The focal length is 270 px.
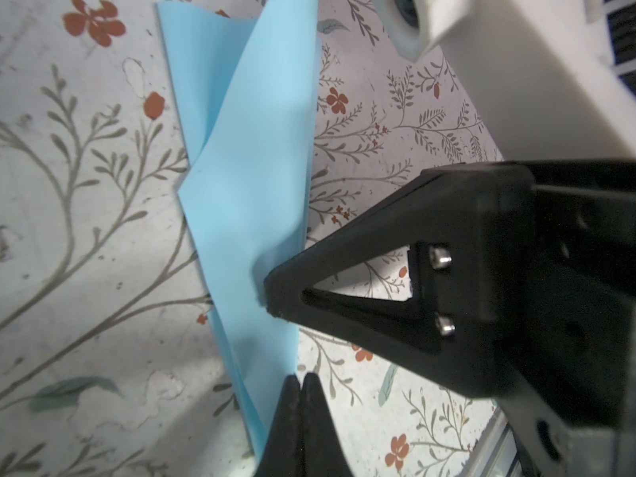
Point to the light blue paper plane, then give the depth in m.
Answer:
(247, 186), 0.110 m

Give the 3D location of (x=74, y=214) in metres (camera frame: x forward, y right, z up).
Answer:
(0.078, -0.076, 0.007)

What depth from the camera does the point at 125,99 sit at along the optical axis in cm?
8.8

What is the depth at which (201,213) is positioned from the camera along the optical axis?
0.10 metres

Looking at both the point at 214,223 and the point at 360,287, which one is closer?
the point at 214,223

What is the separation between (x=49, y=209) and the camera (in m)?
0.07

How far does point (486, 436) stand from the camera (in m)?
0.21

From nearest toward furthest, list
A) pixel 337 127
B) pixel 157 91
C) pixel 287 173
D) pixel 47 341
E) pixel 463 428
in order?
pixel 47 341 < pixel 157 91 < pixel 287 173 < pixel 337 127 < pixel 463 428

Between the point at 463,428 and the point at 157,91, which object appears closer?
the point at 157,91

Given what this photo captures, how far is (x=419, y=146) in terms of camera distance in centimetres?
18.6

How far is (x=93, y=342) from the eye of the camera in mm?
79

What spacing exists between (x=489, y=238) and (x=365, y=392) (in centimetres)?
10.5

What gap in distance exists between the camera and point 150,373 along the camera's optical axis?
8.8 cm

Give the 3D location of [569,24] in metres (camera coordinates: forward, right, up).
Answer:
(0.065, 0.058, 0.046)

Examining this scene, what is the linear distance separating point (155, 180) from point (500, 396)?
0.13m

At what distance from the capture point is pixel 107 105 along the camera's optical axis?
8.5cm

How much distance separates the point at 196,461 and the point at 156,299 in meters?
0.06

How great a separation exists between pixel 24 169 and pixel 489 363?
0.484 ft
